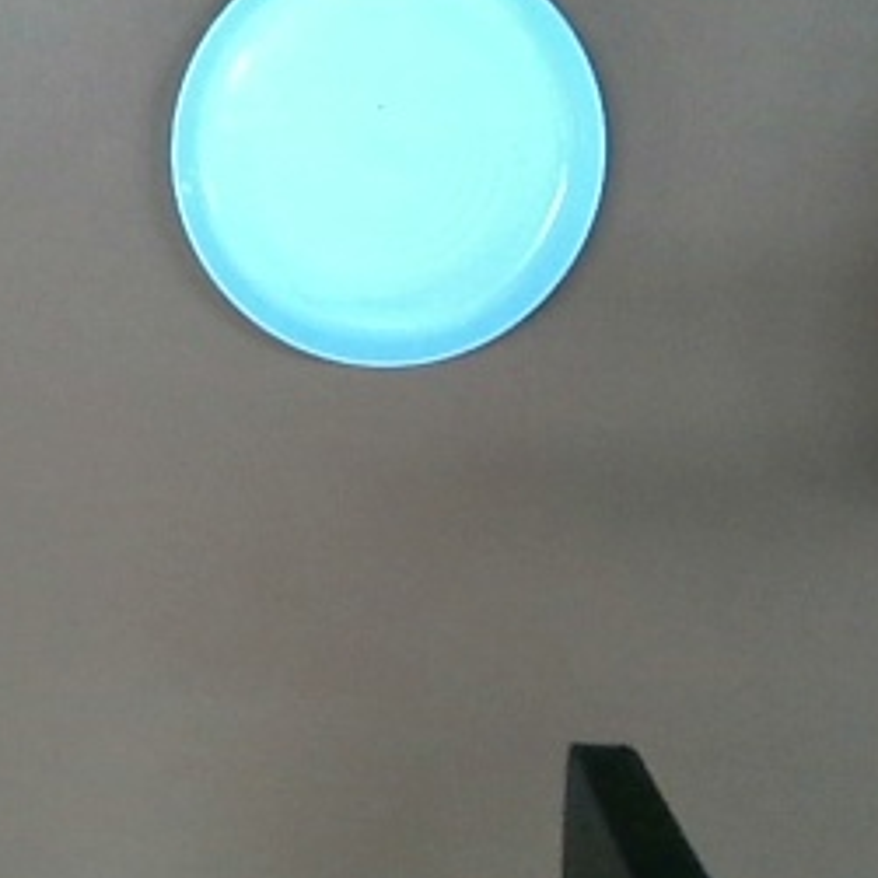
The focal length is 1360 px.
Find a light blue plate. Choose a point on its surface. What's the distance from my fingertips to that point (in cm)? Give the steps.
Where the fingertips would meet: at (163, 821), depth ~ 16.4 cm
Light blue plate: at (390, 155), depth ~ 59.6 cm
Forward = object depth - fingertip depth = 59.6 - 16.4 = 43.2 cm
Right of the fingertips ~ 7.2 cm
Down from the fingertips ~ -12.9 cm
Distance = sqrt(forward**2 + right**2 + down**2) = sqrt(43.2**2 + 7.2**2 + (-12.9)**2) = 45.7 cm
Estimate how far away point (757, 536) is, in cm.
61.7
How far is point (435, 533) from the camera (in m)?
0.62
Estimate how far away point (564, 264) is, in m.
0.59
